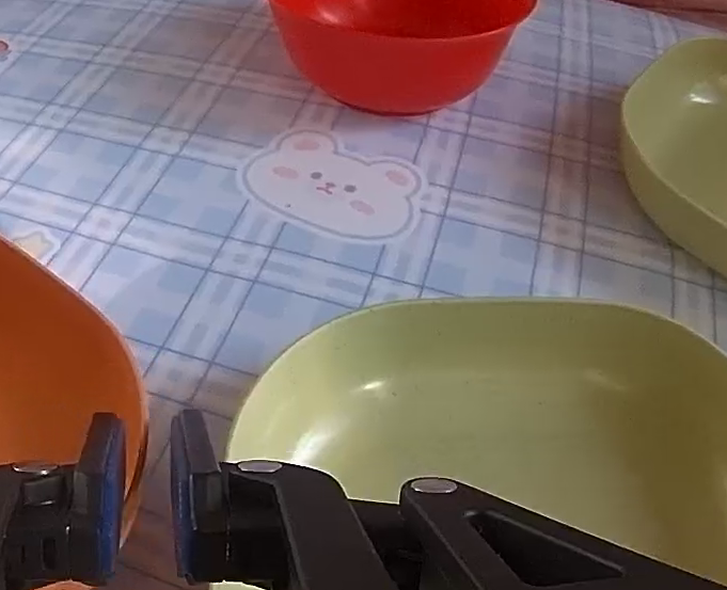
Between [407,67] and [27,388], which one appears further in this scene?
[407,67]

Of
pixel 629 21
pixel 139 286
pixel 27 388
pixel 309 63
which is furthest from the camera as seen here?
pixel 629 21

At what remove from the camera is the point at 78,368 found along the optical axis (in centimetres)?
18.3

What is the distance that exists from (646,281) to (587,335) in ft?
0.230

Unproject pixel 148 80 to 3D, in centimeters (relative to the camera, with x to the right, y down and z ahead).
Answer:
(-9.4, -9.6, 33.9)

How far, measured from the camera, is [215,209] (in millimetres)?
284

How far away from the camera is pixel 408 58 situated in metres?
0.292

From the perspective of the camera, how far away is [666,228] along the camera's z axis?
0.903 feet

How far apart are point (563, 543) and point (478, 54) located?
0.248 meters

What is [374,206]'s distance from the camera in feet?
0.952

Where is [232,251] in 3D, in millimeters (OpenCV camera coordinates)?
(-45, -15, 271)

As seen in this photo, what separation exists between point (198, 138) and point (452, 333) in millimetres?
150

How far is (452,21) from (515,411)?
20.4cm

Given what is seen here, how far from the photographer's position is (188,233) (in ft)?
0.901

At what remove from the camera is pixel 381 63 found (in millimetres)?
297

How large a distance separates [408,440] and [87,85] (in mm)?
224

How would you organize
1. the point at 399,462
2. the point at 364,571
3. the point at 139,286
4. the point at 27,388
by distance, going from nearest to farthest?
the point at 364,571
the point at 27,388
the point at 399,462
the point at 139,286

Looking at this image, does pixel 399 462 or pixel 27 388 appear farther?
pixel 399 462

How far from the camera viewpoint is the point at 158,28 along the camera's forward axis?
0.371m

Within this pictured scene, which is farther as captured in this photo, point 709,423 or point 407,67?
point 407,67

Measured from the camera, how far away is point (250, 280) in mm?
262

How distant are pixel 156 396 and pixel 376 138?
0.477ft

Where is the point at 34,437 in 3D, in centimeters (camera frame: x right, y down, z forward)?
(-8.0, 3.7, 18.4)
